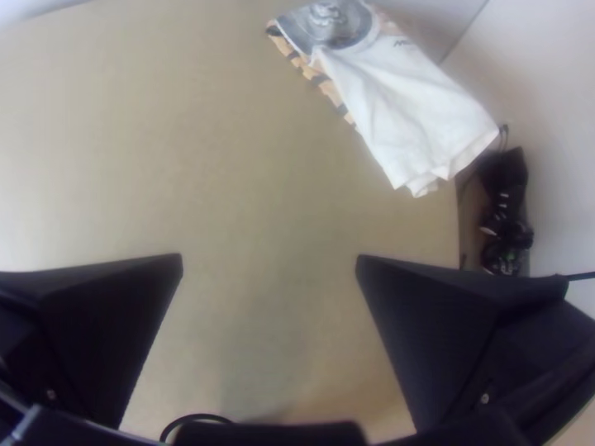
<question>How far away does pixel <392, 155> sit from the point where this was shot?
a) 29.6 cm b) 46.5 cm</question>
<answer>a</answer>
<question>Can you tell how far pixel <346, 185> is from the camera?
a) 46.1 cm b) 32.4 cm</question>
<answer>b</answer>
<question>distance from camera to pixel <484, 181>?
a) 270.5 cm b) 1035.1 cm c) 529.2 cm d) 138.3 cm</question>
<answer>d</answer>
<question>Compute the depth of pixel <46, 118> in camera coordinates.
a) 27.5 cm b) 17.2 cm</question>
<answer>a</answer>
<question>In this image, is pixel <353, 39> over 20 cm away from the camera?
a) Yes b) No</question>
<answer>a</answer>
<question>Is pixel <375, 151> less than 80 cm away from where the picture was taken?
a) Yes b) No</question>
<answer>a</answer>
